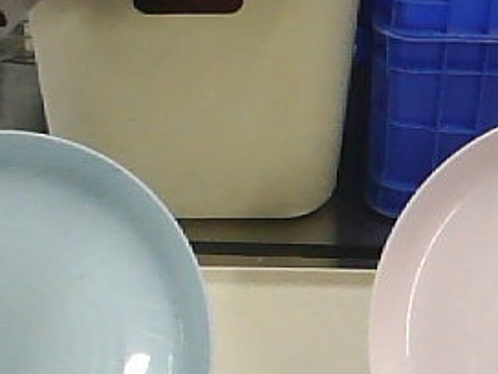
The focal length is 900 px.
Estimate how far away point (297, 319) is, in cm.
61.9
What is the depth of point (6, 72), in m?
0.965
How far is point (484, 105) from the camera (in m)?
0.674
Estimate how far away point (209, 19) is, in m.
0.640
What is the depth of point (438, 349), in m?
0.357
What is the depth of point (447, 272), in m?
0.365
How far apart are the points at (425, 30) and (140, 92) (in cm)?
21.3
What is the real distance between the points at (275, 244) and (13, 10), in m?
0.289
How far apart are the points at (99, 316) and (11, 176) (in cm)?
7.3
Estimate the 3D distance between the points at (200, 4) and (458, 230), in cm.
31.9
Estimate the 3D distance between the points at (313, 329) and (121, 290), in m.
0.252
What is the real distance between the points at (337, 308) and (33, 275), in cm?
29.4
